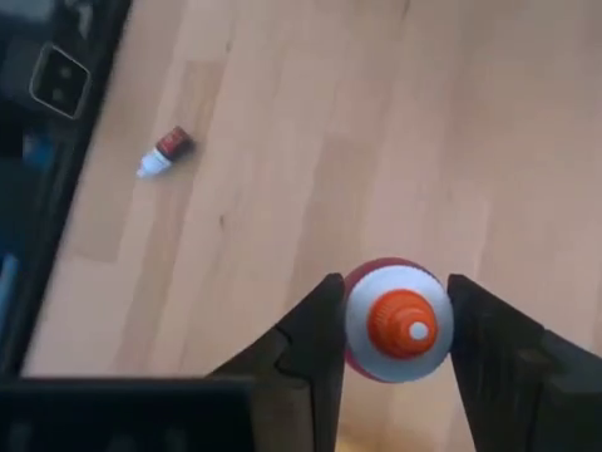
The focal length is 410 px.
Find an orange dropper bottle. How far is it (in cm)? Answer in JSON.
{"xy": [396, 322], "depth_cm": 8.3}
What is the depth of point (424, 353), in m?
0.09
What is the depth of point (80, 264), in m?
0.30
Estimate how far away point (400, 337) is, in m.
0.08
